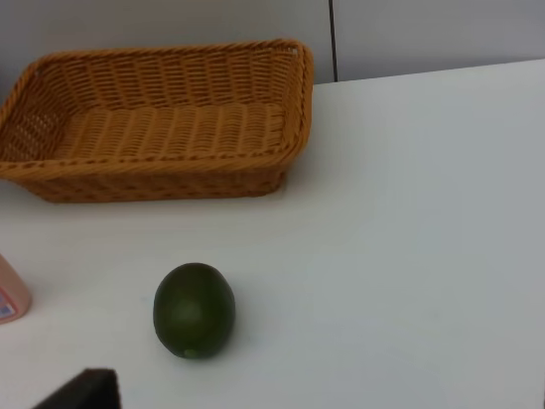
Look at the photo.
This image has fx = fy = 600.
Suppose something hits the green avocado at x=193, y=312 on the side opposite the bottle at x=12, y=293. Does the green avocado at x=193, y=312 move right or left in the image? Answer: left
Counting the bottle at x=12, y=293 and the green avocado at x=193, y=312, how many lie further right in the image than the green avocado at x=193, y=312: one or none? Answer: none
